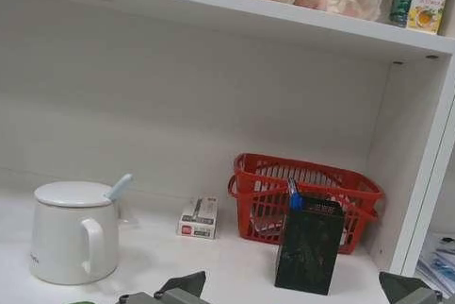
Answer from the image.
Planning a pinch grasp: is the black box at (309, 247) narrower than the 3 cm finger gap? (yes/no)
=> No.
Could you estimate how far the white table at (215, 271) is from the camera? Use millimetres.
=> 477 mm.
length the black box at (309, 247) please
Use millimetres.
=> 124 mm.
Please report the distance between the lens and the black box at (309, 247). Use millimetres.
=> 451 mm.
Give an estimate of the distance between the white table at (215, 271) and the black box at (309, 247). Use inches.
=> 5.0 in.
